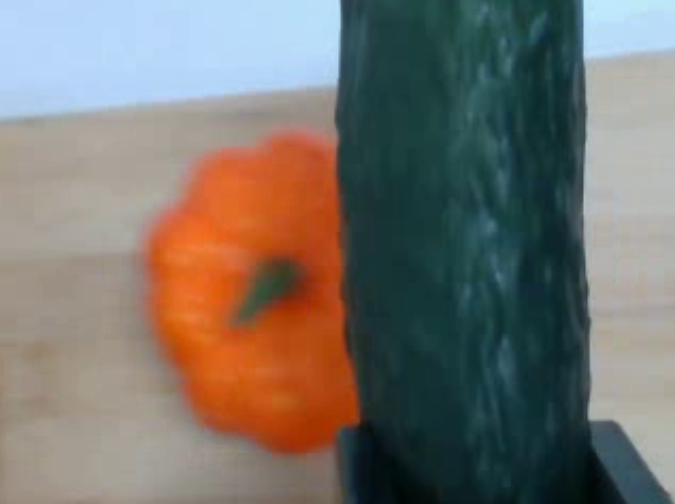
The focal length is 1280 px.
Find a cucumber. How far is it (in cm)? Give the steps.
Pixel: (458, 115)
Edges: (345, 272), (583, 262)
Apparent span = √((583 − 345)² + (272 − 262)²) = 238 px
True span ≈ 3.2 cm
Distance = focal length × true span ÷ apparent span = 1280 × 3.2 ÷ 238 = 17.2 cm
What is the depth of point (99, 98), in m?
0.412
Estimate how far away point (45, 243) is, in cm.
39.2
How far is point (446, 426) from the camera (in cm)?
16.5
